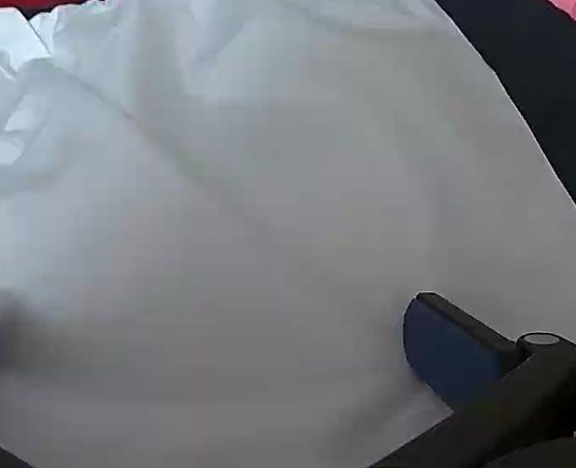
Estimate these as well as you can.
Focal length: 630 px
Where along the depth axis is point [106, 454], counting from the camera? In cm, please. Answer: 11.4 cm
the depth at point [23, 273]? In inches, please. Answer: 5.9 in
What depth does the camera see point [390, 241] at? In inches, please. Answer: 5.9 in
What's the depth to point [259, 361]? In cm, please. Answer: 13.1 cm
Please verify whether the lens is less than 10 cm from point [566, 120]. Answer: No
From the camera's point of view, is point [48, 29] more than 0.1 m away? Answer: Yes
